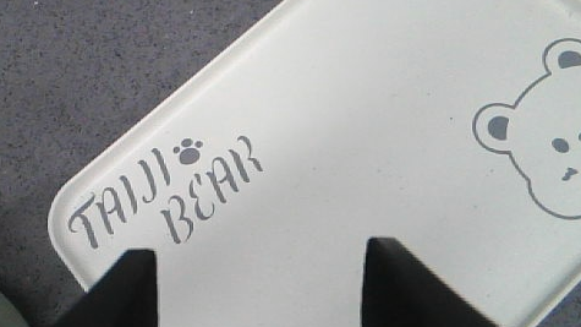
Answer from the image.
The left/right displacement of the tray at (418, 101) relative to the tool tip is 115 mm right.
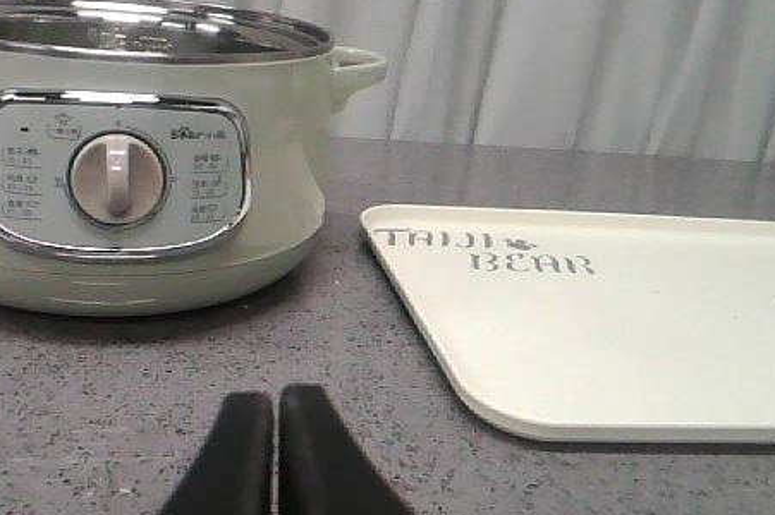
The left/right displacement of the tray relative to the tool tip is 163 mm right.
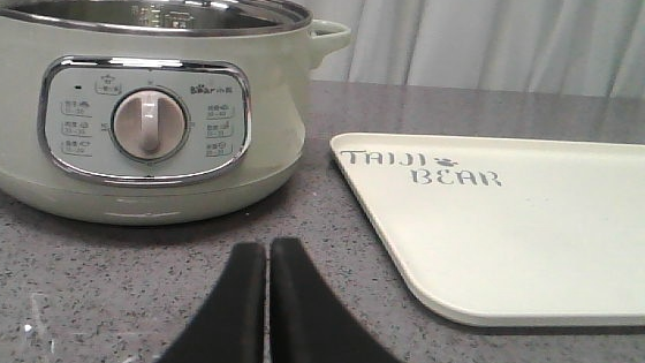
The left/right displacement of the pot relative to the tool tip is 66 mm left.
